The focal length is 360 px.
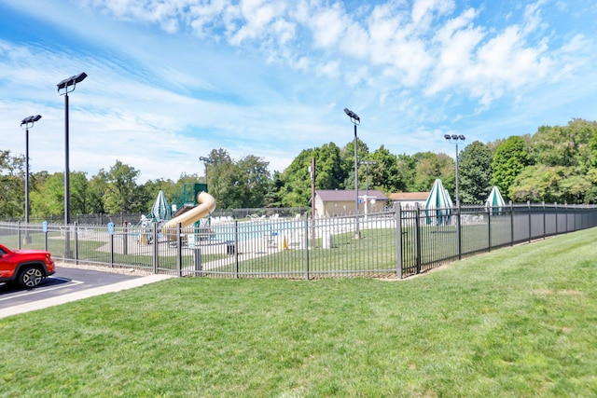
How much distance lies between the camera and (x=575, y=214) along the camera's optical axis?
21.4 m

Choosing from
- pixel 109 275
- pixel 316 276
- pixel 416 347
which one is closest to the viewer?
pixel 416 347

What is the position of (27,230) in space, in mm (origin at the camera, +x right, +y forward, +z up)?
(-13096, 17578, -1533)

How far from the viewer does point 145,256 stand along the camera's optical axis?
13.5 meters

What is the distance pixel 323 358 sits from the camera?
445 cm

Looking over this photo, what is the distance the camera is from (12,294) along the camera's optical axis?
9.70m

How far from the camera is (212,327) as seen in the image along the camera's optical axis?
19.0ft

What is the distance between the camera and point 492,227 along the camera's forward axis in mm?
13023

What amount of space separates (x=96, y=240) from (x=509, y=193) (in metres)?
56.8

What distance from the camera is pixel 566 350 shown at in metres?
4.01

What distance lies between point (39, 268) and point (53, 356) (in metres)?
7.17

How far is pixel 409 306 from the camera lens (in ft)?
20.6

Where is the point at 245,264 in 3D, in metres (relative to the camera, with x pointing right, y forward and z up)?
(-1.75, 12.06, -2.17)

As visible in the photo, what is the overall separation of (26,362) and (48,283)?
7.22 m

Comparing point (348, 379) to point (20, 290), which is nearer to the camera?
point (348, 379)

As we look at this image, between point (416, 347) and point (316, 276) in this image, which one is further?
point (316, 276)

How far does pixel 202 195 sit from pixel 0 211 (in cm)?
2397

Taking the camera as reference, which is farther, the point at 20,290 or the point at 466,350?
the point at 20,290

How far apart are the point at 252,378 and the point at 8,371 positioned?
320 cm

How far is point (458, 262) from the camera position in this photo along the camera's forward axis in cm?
1066

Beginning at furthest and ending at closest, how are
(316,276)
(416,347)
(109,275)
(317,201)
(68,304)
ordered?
(317,201)
(109,275)
(316,276)
(68,304)
(416,347)

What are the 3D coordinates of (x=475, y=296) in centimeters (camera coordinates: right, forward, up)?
(311, 640, -172)

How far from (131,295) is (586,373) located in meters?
8.47
